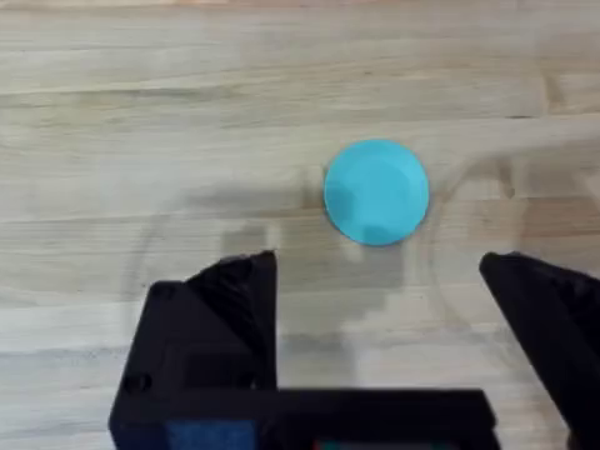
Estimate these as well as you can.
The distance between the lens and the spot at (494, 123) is 52.2 centimeters.
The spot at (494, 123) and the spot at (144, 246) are 41.1 centimeters apart.
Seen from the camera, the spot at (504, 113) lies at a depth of 52.3 centimeters.
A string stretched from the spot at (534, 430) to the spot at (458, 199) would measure 27.2 centimeters.
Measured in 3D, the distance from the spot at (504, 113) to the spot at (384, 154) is 14.5 centimeters.
